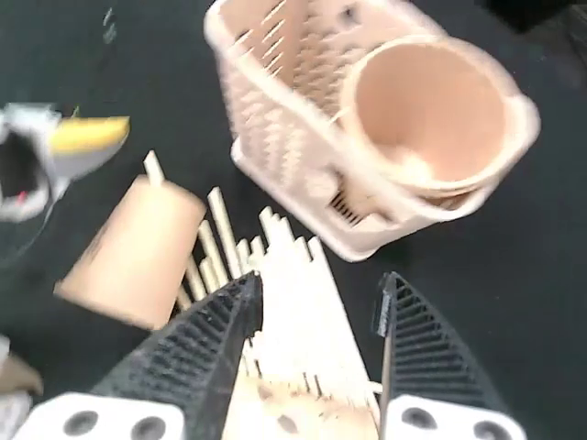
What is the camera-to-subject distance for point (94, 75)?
0.335m

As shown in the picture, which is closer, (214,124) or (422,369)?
(422,369)

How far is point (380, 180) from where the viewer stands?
0.630 feet

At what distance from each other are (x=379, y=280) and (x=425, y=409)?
0.252 m

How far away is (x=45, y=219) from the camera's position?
0.313m

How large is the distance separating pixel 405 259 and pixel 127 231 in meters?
0.205

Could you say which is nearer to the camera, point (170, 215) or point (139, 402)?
point (139, 402)

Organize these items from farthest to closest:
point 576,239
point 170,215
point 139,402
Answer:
point 576,239 > point 170,215 > point 139,402

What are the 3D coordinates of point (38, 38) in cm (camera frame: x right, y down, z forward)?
(-20.2, -14.3, 33.7)

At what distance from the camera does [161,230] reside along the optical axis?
0.872 feet

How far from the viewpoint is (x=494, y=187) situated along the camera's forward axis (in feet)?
1.124

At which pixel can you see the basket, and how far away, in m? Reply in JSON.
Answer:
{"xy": [284, 110], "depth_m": 0.203}

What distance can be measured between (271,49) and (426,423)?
24.1cm

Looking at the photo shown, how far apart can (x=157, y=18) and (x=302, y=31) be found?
14.1 centimetres

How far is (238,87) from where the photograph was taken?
22.2cm

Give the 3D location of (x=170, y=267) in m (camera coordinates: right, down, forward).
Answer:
(-0.076, 0.034, 0.267)

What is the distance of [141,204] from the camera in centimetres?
26.9

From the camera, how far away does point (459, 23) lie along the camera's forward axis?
1.205ft

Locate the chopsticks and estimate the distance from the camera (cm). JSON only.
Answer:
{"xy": [294, 275], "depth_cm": 31.7}
